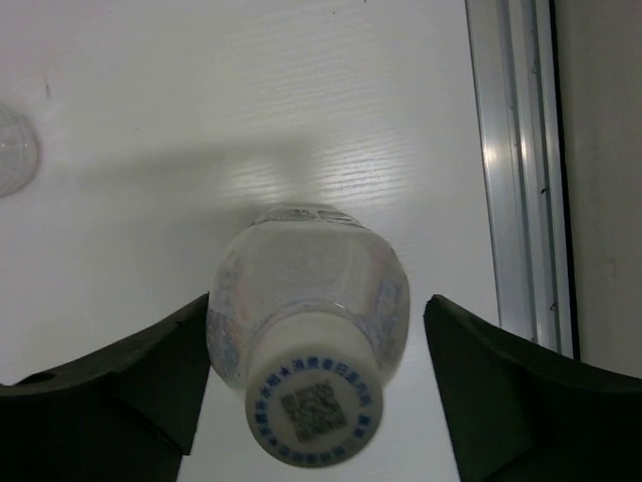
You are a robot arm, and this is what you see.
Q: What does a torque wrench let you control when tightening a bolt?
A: It lets you control how much turning force is applied to the bolt.
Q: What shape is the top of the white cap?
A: Round
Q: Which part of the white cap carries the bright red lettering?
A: None; the lettering is blue
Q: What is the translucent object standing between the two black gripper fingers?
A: A bottle
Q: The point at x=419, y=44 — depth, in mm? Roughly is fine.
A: about 254 millimeters
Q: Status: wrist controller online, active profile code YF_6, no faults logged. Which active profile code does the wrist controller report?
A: The active profile code is YF_6.
